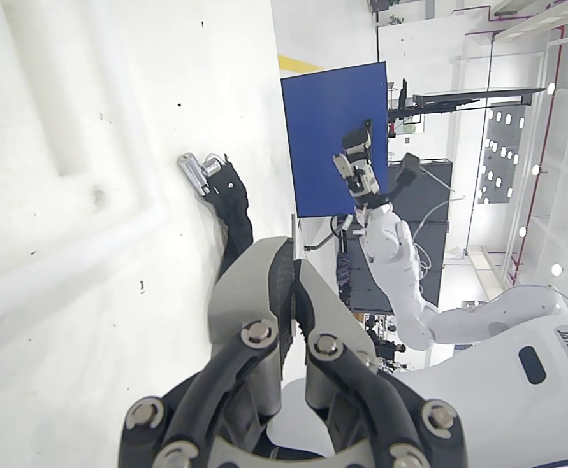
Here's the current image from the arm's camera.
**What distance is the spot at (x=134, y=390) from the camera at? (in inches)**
That's 10.3 inches.

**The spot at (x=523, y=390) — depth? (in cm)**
About 36.6 centimeters from the camera.

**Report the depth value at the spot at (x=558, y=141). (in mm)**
Its depth is about 5363 millimeters.

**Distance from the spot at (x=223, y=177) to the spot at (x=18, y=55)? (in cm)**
It's about 22.2 centimeters.

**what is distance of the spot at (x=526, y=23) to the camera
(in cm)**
Depth: 531.4 centimeters.

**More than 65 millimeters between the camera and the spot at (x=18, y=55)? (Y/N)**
Y

